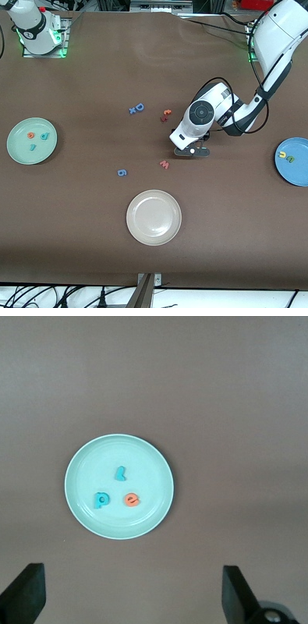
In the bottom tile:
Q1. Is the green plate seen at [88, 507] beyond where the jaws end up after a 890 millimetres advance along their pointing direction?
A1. No

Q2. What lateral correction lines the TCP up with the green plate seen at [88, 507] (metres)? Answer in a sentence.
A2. The left/right displacement of the green plate seen at [88, 507] relative to the tool tip is 0.115 metres left.

